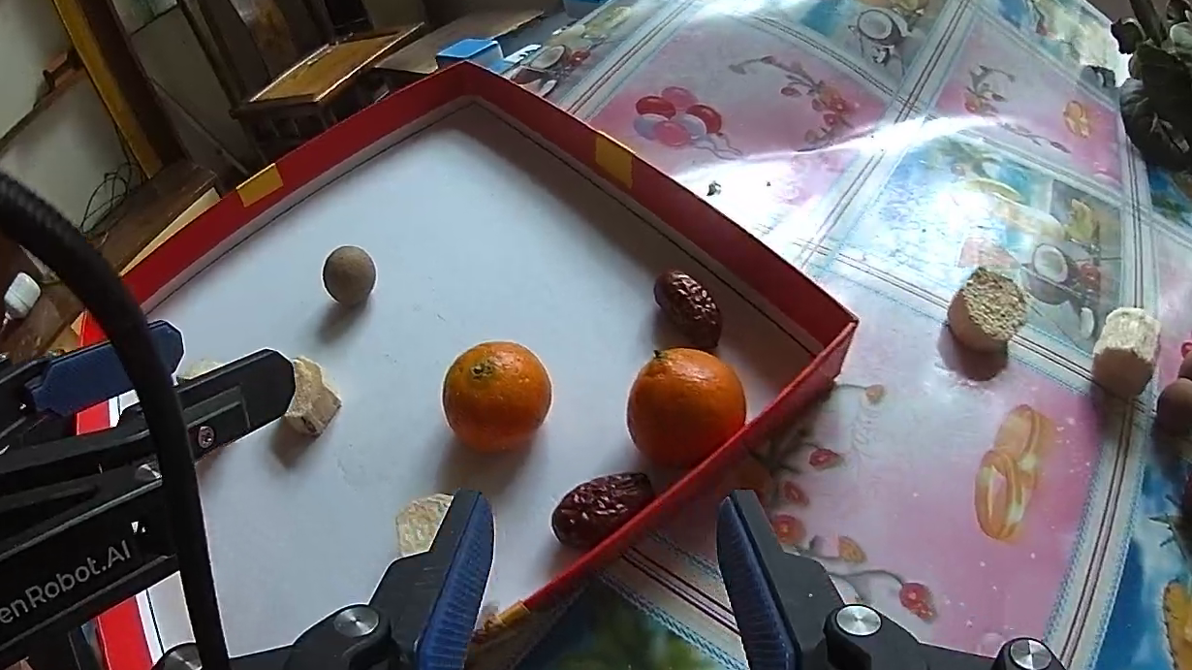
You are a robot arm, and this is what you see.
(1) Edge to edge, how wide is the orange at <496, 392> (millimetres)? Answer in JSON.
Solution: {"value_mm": 33}
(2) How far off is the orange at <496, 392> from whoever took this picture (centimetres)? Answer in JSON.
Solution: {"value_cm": 17.1}
